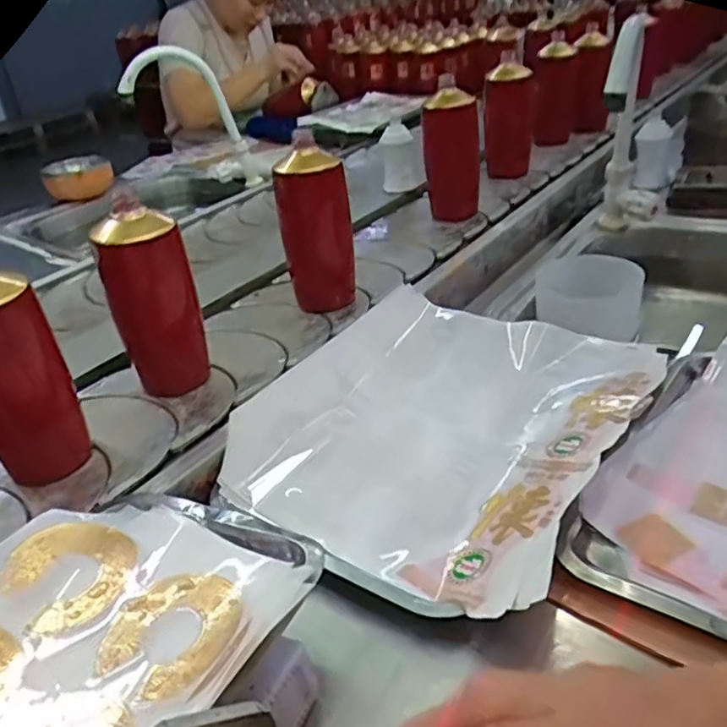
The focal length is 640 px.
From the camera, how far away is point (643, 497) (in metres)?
0.467

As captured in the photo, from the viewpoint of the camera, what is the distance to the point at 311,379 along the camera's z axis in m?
0.633

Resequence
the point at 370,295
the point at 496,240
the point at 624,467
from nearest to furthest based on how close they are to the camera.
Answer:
the point at 624,467 < the point at 370,295 < the point at 496,240

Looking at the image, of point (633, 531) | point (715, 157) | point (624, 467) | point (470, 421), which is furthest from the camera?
point (715, 157)

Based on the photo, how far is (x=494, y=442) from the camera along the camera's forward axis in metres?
0.574

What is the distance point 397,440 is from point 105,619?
281 mm

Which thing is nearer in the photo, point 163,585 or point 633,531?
point 163,585

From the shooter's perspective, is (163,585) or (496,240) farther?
(496,240)

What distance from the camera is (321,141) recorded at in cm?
167.7

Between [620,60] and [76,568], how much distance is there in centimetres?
72.9

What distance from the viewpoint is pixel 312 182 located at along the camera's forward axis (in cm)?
73.2

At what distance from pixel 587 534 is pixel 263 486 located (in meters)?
0.259

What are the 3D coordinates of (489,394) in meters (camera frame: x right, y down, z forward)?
(0.123, 0.030, 0.624)

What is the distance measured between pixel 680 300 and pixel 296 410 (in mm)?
613

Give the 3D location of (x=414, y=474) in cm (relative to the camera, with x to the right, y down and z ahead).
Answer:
(4.3, 9.4, 54.4)

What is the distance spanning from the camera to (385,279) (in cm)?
84.0

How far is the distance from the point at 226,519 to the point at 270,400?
0.177 metres

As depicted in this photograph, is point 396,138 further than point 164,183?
No

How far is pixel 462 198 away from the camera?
102.6 centimetres

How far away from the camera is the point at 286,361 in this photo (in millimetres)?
689

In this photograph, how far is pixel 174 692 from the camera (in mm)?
341

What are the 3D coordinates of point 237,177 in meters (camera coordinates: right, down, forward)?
(-0.271, -0.400, 1.374)

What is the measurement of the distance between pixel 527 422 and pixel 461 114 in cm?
58.5
